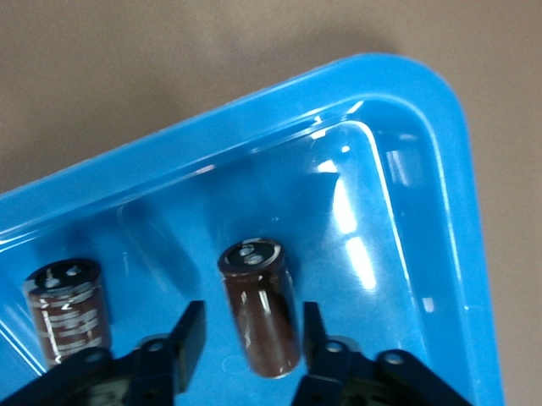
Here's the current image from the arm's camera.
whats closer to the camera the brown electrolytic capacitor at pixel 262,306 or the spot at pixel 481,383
brown electrolytic capacitor at pixel 262,306
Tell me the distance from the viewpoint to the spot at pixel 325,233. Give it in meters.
0.157
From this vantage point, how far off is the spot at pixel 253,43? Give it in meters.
0.129
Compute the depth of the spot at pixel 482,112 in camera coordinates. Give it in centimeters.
14.1
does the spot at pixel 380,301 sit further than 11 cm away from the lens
yes
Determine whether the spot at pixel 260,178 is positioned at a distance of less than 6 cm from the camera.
no
